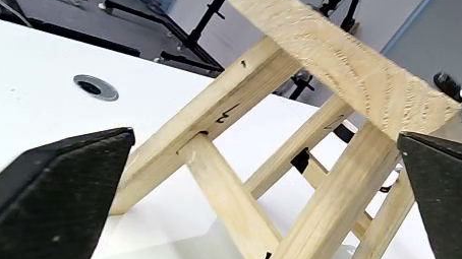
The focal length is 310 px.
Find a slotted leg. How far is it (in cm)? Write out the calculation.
Location: (306, 250)
Opposite edges: (294, 226), (333, 253)
Size in pixels = √((333 - 294)² + (253 - 226)²) = 47 px
Physical size ≈ 2.6 cm
Depth = focal length · physical size / size in pixels = 310 · 2.6 / 47 = 17.1 cm
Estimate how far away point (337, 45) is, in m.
0.172
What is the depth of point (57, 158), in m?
0.067
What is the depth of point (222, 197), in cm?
22.1
